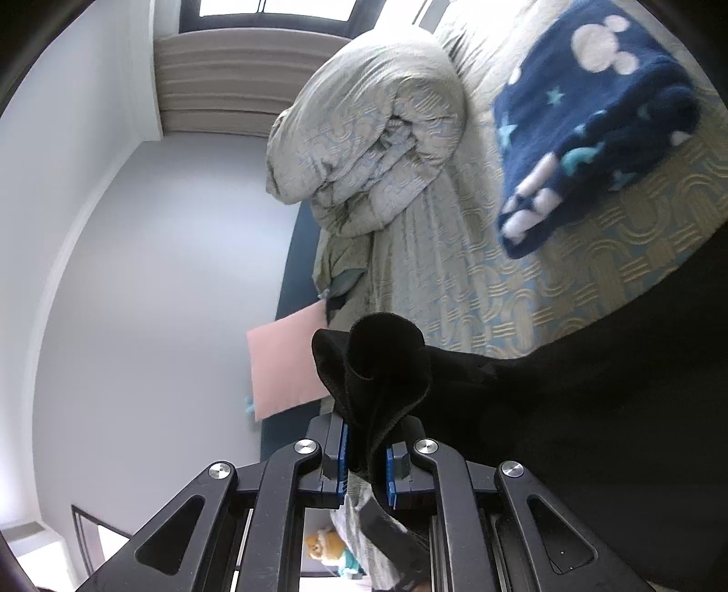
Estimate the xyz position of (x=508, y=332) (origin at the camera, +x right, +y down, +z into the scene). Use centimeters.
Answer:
(17.7, 1.6, 31.5)

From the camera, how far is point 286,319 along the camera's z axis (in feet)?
3.588

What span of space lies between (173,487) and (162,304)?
36.14 inches

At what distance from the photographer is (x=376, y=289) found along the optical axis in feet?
2.681

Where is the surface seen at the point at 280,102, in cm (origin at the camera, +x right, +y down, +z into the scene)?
(-62.1, -158.7, 153.1)

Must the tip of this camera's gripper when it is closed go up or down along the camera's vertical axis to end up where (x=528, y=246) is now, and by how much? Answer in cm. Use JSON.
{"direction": "up", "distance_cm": 10.9}

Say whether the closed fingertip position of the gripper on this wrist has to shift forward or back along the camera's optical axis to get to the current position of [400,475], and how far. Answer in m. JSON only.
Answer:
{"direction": "back", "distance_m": 0.059}

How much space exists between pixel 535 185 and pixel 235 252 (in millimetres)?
1478

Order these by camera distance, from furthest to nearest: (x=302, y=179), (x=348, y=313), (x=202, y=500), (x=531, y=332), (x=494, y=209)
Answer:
1. (x=348, y=313)
2. (x=302, y=179)
3. (x=494, y=209)
4. (x=531, y=332)
5. (x=202, y=500)

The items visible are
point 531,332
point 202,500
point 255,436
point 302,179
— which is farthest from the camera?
point 255,436

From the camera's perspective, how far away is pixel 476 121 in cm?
40.2

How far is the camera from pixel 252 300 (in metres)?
1.313

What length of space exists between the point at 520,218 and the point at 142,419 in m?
1.531

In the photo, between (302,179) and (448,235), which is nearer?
(448,235)

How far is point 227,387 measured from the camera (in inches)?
45.29

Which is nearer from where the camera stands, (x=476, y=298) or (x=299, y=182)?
(x=476, y=298)

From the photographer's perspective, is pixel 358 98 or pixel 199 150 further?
pixel 199 150

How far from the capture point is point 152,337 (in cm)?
109.7

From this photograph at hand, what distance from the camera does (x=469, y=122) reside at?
0.425 metres

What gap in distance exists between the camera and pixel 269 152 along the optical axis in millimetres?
670

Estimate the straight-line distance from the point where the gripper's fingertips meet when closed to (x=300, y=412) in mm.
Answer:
997

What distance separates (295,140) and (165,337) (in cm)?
112.2

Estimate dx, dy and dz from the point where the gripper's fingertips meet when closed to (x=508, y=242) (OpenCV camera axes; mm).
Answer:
(139, -112, 114)

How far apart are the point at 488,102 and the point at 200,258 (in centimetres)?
146.5

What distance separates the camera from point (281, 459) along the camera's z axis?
0.071 m

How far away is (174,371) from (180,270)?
541 mm

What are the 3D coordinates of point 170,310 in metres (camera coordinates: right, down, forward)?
(-0.989, -0.044, 1.170)
